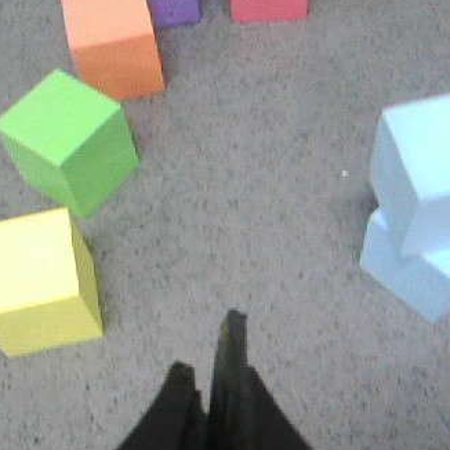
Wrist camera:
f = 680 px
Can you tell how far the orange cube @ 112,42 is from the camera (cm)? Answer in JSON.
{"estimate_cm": 47.0}
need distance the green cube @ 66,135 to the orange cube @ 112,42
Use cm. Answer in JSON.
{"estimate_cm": 8.7}
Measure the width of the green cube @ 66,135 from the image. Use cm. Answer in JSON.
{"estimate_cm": 8.3}
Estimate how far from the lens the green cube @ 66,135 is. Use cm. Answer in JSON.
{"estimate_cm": 42.7}
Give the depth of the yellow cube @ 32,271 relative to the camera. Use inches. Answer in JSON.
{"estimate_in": 15.0}
